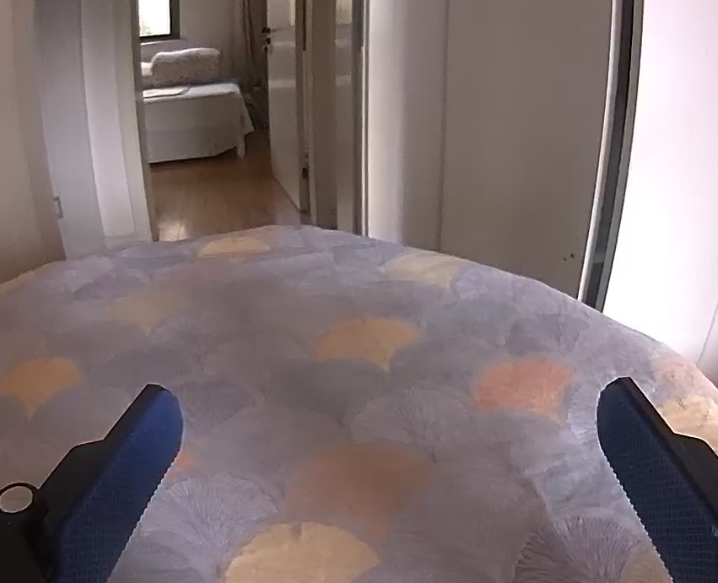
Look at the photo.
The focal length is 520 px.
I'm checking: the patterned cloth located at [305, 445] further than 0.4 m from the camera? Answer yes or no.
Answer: No.
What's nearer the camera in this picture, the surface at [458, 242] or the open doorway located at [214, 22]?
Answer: The surface at [458, 242].
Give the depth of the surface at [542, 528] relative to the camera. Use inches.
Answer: 7.1 in.
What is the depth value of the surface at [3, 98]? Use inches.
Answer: 31.3 in.
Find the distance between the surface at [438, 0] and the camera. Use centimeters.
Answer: 99.4 cm.
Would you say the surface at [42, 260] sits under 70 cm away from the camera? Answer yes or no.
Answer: No.
